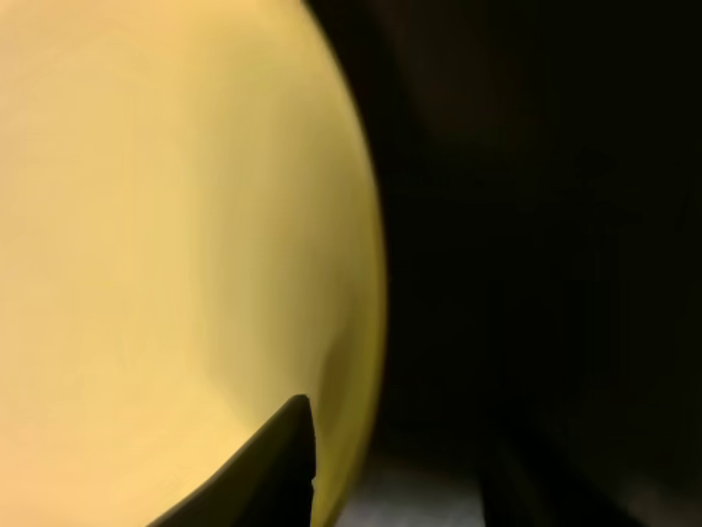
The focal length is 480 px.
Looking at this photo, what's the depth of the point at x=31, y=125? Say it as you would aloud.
thirteen centimetres
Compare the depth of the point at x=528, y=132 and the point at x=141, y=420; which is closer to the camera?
the point at x=528, y=132
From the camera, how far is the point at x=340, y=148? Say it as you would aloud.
ten centimetres
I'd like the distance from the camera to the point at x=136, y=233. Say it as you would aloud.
twelve centimetres
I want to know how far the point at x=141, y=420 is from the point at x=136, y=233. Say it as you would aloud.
five centimetres
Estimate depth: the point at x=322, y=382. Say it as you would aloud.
eleven centimetres
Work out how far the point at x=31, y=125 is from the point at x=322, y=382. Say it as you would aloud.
ten centimetres
